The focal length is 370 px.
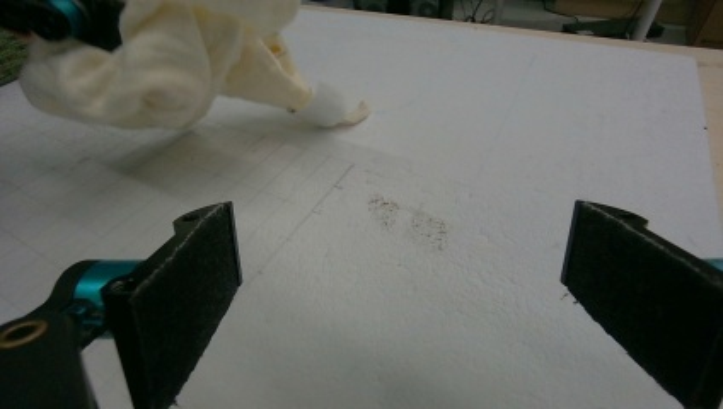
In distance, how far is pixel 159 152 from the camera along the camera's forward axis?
0.27 metres

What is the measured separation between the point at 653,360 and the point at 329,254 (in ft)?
0.46

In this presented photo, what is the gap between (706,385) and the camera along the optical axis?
6.0 cm

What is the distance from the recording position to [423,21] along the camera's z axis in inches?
16.81

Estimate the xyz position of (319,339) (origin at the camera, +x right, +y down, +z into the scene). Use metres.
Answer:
(-0.018, 0.058, 0.158)

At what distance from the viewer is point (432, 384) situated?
0.467 feet

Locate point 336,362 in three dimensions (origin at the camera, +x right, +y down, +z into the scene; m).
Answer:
(-0.010, 0.065, 0.151)

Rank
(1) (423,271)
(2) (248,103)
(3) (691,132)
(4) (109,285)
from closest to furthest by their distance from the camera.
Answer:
(4) (109,285) → (1) (423,271) → (3) (691,132) → (2) (248,103)

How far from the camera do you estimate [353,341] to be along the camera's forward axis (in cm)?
15.7

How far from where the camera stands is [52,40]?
15.8 cm

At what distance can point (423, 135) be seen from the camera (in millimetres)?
261

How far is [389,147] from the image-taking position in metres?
0.25

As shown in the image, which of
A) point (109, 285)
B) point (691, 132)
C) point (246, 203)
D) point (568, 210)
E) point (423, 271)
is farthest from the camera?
point (691, 132)

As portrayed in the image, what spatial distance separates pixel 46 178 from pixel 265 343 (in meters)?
0.22

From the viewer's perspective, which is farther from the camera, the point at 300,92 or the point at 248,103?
the point at 248,103

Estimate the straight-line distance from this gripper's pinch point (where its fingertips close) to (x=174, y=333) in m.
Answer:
0.06

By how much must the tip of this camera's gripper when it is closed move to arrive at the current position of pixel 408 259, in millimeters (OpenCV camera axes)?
(15, 21, 73)

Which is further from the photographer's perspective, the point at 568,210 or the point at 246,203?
the point at 246,203

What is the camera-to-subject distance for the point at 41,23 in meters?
0.15

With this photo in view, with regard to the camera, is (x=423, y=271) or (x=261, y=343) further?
(x=423, y=271)

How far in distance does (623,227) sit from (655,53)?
0.36 m

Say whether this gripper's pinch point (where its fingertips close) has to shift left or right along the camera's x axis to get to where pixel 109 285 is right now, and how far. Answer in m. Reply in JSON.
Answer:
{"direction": "left", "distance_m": 0.050}

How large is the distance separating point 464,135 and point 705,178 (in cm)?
13.9

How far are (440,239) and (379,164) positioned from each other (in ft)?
0.24

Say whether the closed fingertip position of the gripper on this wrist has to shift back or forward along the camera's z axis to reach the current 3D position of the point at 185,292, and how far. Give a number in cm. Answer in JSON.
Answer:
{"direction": "back", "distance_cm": 4.0}

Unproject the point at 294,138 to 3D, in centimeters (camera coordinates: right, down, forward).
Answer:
(-4.9, -4.7, 27.0)

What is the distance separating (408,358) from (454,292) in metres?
0.04
